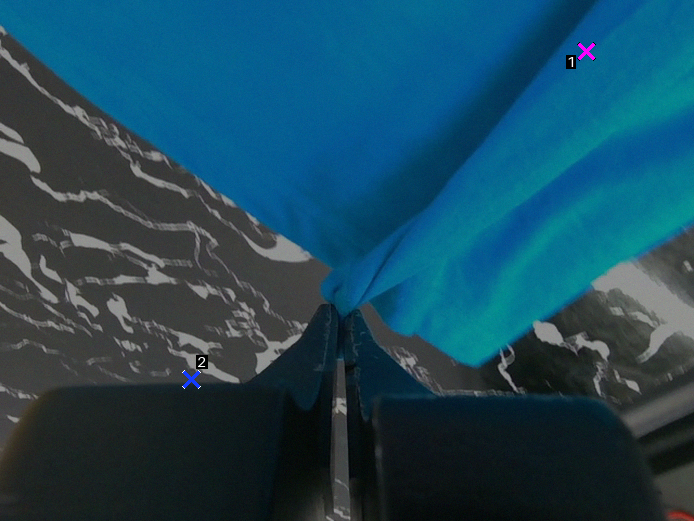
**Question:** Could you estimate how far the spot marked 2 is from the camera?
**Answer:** about 23.1 cm

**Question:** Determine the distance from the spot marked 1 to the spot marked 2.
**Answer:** about 22.6 cm

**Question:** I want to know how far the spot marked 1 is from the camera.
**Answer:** about 11.4 cm

